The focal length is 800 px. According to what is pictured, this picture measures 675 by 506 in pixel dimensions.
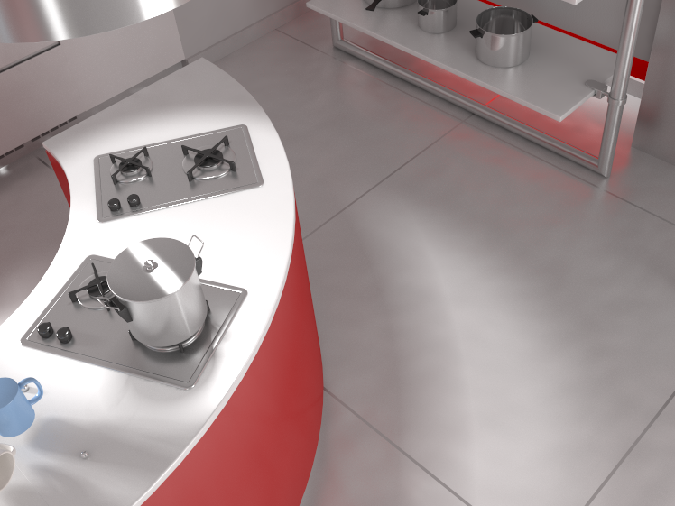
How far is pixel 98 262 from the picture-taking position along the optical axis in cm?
206

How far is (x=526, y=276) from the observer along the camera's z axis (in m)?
3.07

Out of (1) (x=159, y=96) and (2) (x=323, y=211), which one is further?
(2) (x=323, y=211)

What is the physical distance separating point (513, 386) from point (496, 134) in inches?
55.2

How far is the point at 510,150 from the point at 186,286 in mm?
2247

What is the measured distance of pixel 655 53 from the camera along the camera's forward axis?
126 inches

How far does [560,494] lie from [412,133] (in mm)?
1871

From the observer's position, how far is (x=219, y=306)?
1.93 metres

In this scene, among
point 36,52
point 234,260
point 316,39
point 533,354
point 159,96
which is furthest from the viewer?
point 316,39

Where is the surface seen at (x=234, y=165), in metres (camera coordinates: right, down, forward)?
(-0.29, -0.25, 2.26)

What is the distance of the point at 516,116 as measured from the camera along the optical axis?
12.4 feet

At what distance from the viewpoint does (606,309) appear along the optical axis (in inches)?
115

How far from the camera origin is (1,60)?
11.5ft

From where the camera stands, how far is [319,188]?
3535mm

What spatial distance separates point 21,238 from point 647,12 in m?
2.79

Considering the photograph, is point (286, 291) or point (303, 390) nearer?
point (286, 291)

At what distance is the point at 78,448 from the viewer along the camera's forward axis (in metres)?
1.70

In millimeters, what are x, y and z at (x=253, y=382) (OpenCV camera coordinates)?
(-193, 298, 1868)

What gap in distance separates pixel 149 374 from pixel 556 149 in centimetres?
233

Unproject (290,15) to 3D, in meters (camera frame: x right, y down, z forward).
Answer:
(-0.27, -1.36, 4.56)

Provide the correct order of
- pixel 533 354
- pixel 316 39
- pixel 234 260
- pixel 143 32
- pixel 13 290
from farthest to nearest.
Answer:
pixel 316 39 > pixel 143 32 > pixel 13 290 > pixel 533 354 > pixel 234 260

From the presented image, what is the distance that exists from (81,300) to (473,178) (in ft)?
6.57
